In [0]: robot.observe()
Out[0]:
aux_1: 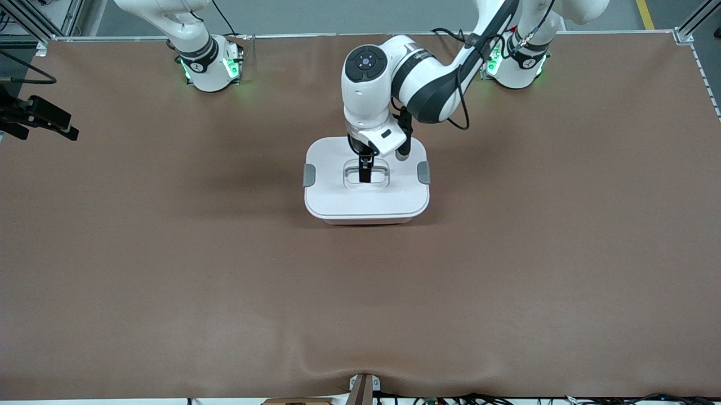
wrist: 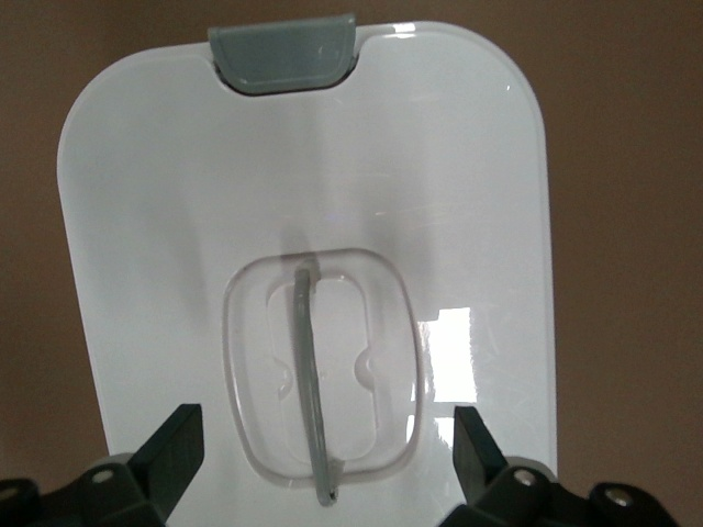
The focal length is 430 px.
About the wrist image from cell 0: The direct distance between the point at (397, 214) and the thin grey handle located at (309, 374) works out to 96 millimeters.
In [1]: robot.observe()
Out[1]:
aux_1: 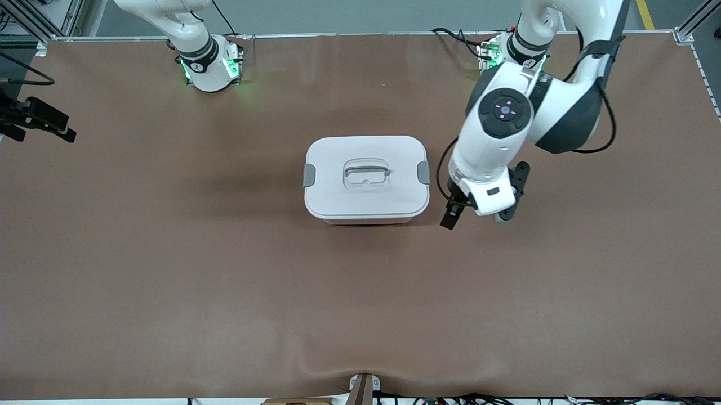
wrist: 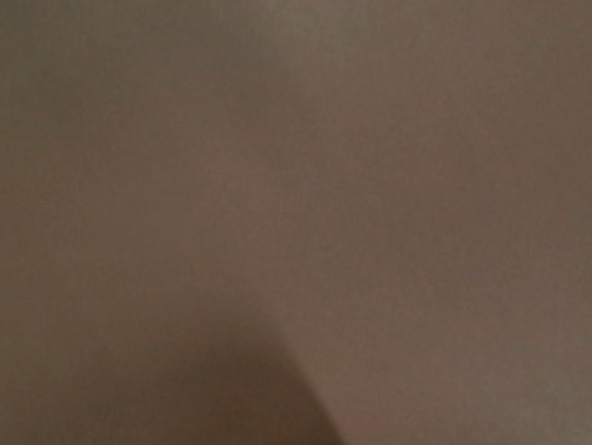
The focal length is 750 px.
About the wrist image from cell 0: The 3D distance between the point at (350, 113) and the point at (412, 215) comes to 55 millimeters.
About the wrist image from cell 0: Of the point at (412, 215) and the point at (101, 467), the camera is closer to the point at (101, 467).
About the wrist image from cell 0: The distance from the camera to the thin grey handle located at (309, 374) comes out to 227 millimeters.
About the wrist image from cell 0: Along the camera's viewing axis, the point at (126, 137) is 193 millimeters out.
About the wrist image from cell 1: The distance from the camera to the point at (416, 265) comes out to 403 millimeters.
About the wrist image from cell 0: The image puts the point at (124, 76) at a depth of 189 millimeters.
